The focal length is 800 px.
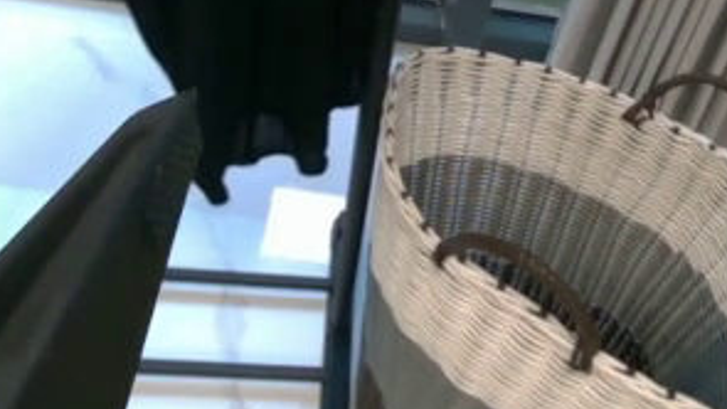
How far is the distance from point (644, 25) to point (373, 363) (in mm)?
750

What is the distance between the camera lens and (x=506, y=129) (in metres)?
0.91

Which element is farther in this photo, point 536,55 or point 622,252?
point 536,55

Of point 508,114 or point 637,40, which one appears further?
point 637,40

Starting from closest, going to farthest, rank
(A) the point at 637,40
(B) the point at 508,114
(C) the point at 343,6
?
(C) the point at 343,6 → (B) the point at 508,114 → (A) the point at 637,40

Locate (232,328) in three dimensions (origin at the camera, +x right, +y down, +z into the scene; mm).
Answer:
(-170, 164, 1094)

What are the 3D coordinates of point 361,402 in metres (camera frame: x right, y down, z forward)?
(0.000, 0.230, 0.953)

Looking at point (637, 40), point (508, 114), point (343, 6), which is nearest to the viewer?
point (343, 6)

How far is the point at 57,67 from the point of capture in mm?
1359

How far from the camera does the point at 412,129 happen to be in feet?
2.90

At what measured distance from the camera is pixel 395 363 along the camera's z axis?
0.80 m

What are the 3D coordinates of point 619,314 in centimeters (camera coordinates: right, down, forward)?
(32.1, 13.7, 98.1)

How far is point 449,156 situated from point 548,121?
126mm

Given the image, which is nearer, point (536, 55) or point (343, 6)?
point (343, 6)

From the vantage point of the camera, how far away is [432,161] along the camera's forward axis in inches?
36.53

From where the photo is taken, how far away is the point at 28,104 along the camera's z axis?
1.29 metres

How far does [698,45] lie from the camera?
1.26 meters

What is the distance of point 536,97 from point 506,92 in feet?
0.11

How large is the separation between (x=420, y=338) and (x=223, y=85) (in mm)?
286

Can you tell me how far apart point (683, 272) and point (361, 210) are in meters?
0.38

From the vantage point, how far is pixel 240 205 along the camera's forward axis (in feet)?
4.02

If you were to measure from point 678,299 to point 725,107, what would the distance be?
0.59 m

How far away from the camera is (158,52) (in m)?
0.68
